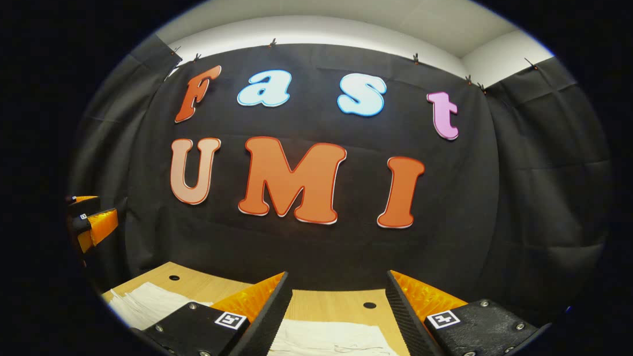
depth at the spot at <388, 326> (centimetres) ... 39
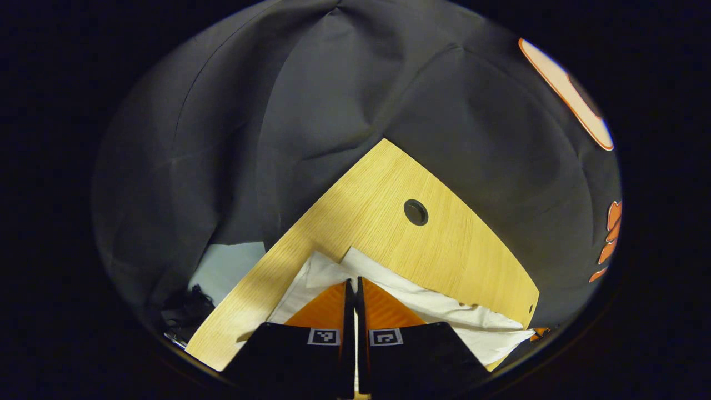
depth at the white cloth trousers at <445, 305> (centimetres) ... 23
